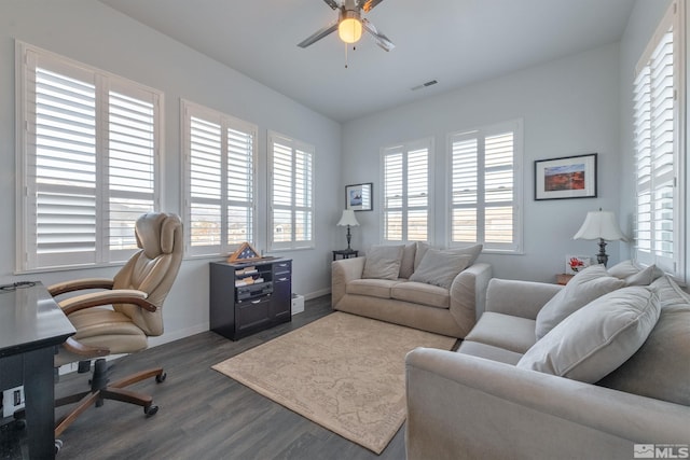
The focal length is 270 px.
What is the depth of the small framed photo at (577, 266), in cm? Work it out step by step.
Edges: (565, 263), (592, 263)
Physical size: about 28.7 cm
Apparent size = 592 - 565 = 27 px
Distance from the camera = focal length * physical size / apparent size = 270 * 28.7 / 27 = 287.0 cm
